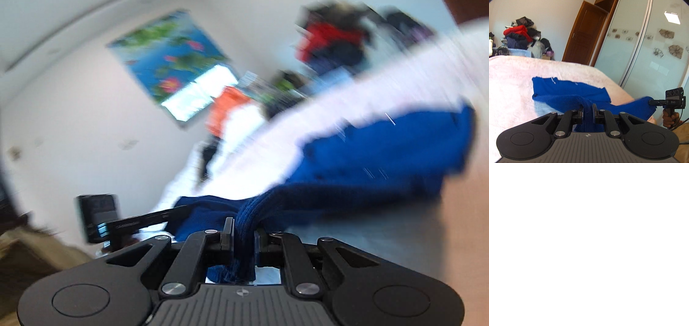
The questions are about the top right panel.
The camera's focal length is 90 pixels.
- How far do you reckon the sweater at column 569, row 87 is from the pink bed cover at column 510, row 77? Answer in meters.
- 0.4 metres
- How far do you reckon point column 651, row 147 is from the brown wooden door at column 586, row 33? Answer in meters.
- 2.9 metres
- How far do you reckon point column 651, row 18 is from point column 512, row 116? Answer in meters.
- 1.5 metres
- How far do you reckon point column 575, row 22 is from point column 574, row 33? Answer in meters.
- 0.3 metres
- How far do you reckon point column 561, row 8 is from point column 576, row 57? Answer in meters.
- 1.6 metres
